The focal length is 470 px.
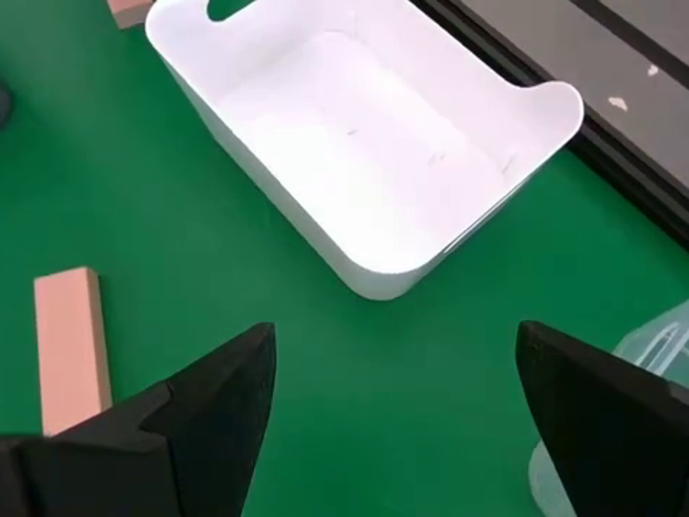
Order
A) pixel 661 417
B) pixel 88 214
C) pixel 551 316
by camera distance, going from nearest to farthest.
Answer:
1. pixel 661 417
2. pixel 551 316
3. pixel 88 214

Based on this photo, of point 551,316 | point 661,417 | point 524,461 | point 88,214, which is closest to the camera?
point 661,417

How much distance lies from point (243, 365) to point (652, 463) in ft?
0.210

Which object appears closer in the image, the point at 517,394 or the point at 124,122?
the point at 517,394

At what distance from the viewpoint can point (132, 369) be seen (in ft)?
0.836

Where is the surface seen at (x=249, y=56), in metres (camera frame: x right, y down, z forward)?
(-0.061, -0.129, 0.298)

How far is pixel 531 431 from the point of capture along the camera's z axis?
0.789 feet

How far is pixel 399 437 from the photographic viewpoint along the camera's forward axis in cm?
24.1

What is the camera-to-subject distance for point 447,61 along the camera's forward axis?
0.874ft

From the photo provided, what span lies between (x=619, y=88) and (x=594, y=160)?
4.237 feet

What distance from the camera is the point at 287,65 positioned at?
0.316 meters

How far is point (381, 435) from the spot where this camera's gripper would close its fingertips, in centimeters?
15.1

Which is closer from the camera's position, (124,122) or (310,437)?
(310,437)

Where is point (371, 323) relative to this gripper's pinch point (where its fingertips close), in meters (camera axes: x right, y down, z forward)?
(0.003, 0.018, 0.153)

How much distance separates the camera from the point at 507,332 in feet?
0.850

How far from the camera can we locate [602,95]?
1318 mm

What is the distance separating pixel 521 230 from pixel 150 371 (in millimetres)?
230

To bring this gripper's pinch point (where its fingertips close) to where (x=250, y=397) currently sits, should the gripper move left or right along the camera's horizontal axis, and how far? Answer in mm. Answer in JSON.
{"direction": "left", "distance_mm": 29}

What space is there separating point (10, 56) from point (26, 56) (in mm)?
12

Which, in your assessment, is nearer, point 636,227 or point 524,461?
point 524,461

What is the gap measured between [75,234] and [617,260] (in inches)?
12.87

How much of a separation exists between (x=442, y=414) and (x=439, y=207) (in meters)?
0.119

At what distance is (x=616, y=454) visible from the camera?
0.234 feet

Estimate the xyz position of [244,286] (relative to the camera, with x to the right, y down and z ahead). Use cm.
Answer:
(-5.8, 1.6, 27.0)

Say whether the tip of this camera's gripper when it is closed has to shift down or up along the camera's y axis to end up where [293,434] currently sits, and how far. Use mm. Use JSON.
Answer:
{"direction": "down", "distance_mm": 73}

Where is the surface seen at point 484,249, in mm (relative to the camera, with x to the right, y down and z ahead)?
(84, -6, 277)

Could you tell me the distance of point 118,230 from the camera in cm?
28.3
